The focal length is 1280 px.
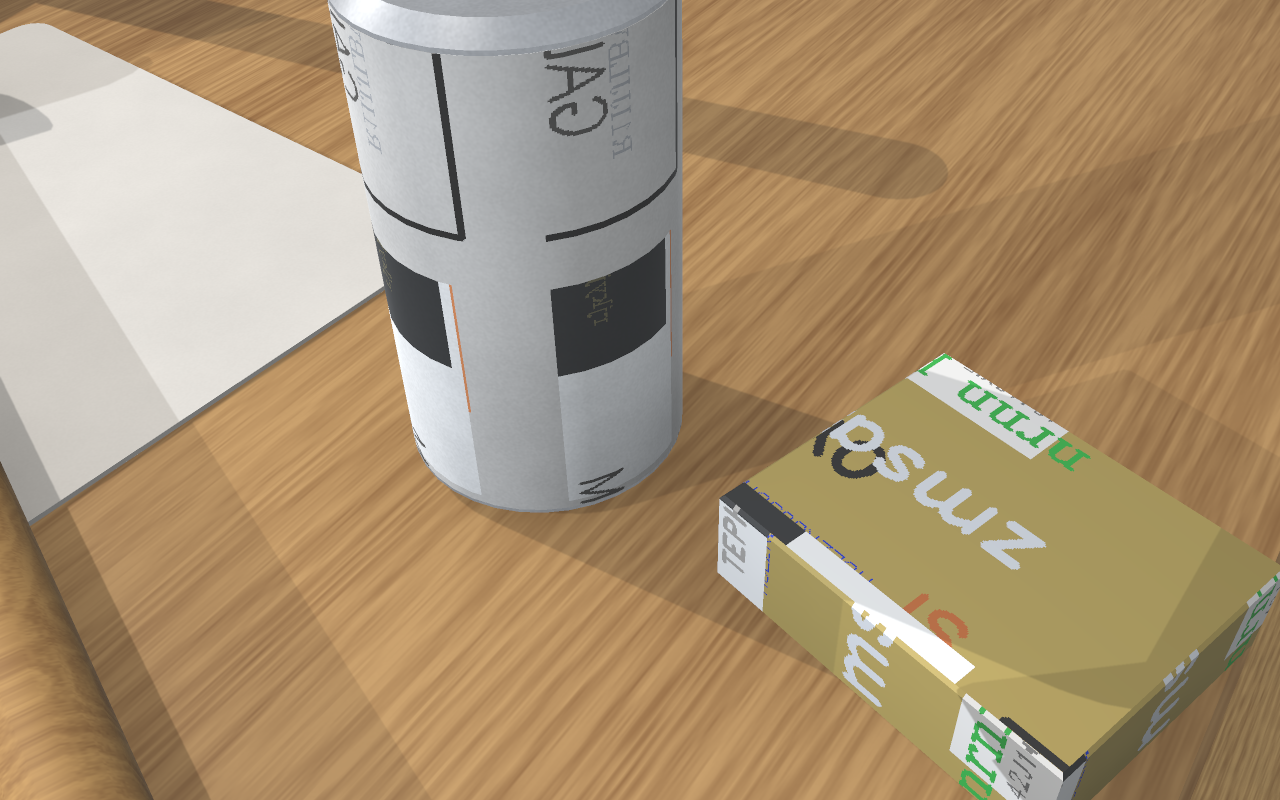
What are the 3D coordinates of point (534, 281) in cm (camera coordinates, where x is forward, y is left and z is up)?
(24.7, 2.0, 2.3)

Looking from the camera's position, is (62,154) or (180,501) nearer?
(180,501)

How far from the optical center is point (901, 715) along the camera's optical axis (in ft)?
0.810

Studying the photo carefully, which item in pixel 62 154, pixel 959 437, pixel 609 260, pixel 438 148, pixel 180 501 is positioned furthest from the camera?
pixel 62 154

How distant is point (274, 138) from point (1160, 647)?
31.3cm

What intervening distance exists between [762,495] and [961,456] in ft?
0.145

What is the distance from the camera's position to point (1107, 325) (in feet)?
1.120

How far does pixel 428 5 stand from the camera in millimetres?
218

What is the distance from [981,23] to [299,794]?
1.199 feet

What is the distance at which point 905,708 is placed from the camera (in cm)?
24.4

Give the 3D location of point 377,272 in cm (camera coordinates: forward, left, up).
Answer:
(36.4, 7.5, 3.6)

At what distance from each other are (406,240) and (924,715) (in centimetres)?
13.4

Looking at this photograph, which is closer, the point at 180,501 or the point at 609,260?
the point at 609,260

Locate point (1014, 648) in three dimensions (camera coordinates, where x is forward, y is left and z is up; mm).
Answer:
(234, -69, -46)

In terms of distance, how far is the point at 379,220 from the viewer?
255mm

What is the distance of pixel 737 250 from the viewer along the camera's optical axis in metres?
0.370

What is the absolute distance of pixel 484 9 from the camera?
0.709 ft

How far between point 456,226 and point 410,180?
12 millimetres

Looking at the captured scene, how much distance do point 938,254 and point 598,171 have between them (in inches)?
6.34

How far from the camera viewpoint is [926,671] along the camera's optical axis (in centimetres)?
23.3

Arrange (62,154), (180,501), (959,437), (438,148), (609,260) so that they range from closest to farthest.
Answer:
(438,148)
(609,260)
(959,437)
(180,501)
(62,154)

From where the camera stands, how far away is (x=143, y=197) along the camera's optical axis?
396mm
